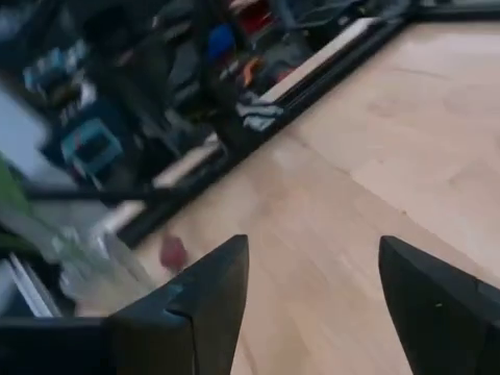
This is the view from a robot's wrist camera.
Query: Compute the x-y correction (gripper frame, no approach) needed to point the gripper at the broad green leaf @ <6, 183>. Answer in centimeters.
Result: left 26.8 cm and down 4.8 cm
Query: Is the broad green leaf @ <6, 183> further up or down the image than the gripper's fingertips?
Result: up
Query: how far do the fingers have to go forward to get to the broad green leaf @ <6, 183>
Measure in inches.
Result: 7.6 in
